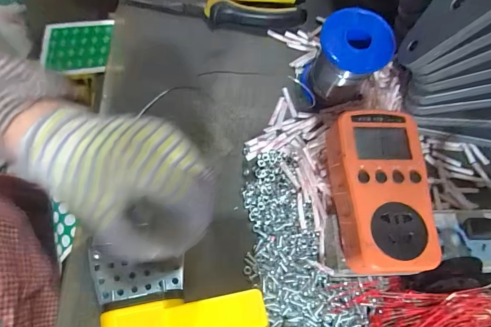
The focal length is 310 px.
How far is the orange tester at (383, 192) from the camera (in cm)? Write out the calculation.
Endpoints: (365, 109), (396, 275)
True size ≈ 12.7 cm
Size in pixels = √((396 - 365)² + (275 - 109)²) = 169 px
Depth = focal length × true size / size in pixels = 310 × 12.7 / 169 = 23.3 cm
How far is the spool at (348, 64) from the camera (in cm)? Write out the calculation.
Endpoints: (382, 18), (307, 98)
True size ≈ 10.1 cm
Size in pixels = √((382 - 307)² + (98 - 18)²) = 110 px
Depth = focal length × true size / size in pixels = 310 × 10.1 / 110 = 28.5 cm
